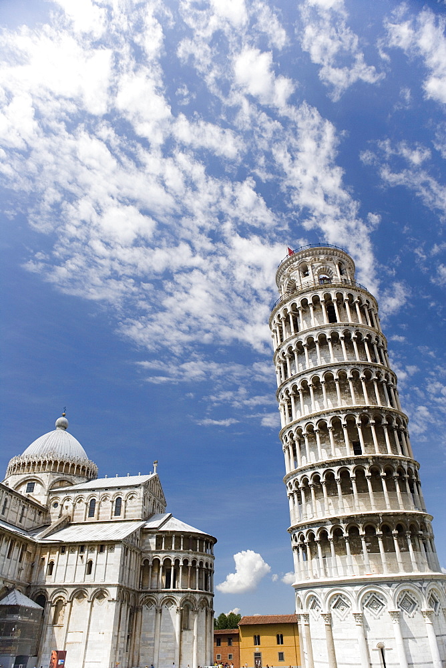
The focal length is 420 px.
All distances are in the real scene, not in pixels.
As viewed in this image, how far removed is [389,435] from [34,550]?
114 feet

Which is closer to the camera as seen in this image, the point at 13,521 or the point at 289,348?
the point at 289,348

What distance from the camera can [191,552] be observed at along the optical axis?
4334 centimetres

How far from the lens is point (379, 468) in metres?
28.9

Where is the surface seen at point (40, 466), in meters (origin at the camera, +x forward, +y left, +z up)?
(52.78, 23.02, -16.71)

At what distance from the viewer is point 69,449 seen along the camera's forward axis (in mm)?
56250

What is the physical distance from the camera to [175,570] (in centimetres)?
4253

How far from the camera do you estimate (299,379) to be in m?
34.3

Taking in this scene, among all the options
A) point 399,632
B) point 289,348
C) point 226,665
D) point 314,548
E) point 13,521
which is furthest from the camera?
point 226,665

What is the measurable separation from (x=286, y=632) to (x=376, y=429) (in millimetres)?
39759

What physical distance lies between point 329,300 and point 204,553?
29.8 m

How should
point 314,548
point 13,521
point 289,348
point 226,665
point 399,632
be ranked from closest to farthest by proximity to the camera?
point 399,632 → point 314,548 → point 289,348 → point 13,521 → point 226,665

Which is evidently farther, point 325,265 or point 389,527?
point 325,265

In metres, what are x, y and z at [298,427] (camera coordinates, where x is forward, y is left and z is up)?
(32.81, -5.94, -7.30)

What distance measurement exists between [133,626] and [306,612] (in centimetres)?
2032

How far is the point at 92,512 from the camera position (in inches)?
1909

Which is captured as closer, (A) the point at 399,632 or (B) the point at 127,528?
(A) the point at 399,632

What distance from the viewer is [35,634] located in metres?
35.7

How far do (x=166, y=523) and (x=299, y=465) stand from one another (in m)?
21.6

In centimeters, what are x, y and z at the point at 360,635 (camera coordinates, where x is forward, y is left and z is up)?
(2464, -812, -1774)

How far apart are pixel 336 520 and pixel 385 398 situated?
10284 mm

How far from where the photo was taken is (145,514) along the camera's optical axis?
47.6 metres

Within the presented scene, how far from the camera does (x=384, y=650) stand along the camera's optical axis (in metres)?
24.2
